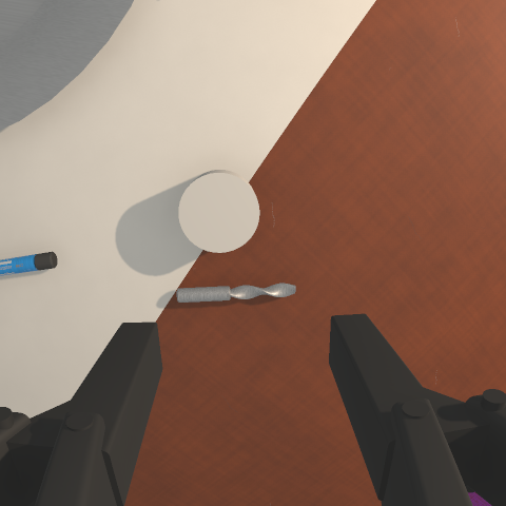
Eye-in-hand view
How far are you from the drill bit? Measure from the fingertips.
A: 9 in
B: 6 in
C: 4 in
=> B
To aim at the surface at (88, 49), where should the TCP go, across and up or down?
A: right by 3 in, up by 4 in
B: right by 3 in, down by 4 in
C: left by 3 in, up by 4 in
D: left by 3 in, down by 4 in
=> C
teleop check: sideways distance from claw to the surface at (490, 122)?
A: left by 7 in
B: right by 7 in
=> B
